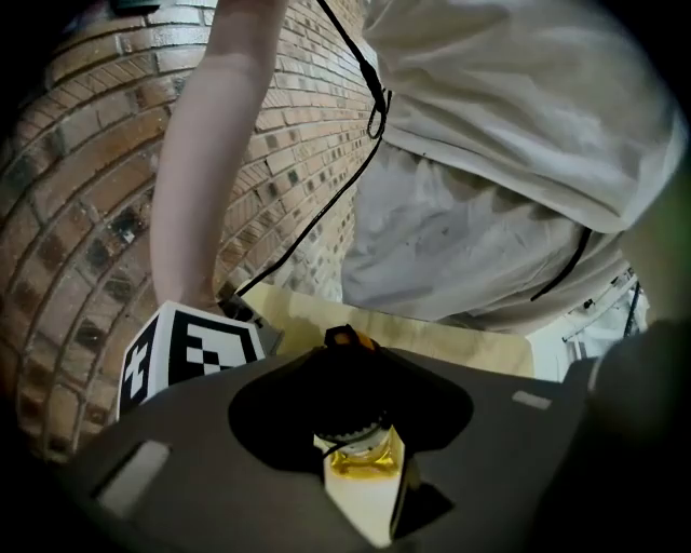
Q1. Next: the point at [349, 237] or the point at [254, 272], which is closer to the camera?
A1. point at [254, 272]

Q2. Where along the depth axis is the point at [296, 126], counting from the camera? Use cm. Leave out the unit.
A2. 39.7

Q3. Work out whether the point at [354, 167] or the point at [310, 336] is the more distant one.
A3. point at [354, 167]

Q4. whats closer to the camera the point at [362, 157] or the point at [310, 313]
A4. point at [310, 313]

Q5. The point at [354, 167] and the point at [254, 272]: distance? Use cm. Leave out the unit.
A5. 85.9

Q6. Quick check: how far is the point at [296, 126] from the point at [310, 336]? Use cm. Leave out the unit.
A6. 59.2

